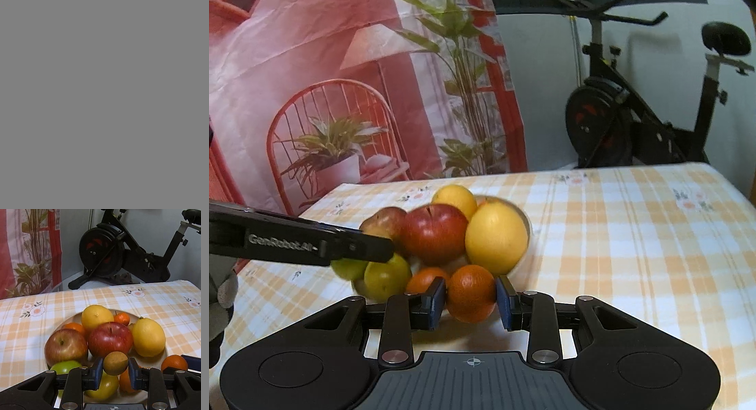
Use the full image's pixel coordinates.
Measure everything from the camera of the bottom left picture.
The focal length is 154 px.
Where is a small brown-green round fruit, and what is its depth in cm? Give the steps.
Pixel: (115, 363)
Edge pixels: (115, 351), (115, 375)
Apparent size = 375 - 351 = 24 px
Physical size ≈ 2.3 cm
Distance from the camera = focal length × physical size / apparent size = 154 × 2.3 / 24 = 14.8 cm
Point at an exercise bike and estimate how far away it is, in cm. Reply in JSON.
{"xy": [130, 248], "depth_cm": 109.8}
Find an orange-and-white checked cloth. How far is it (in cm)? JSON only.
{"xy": [189, 317], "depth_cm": 36.1}
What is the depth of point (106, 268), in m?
1.307
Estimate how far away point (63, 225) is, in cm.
109.4
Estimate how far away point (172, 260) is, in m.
1.227
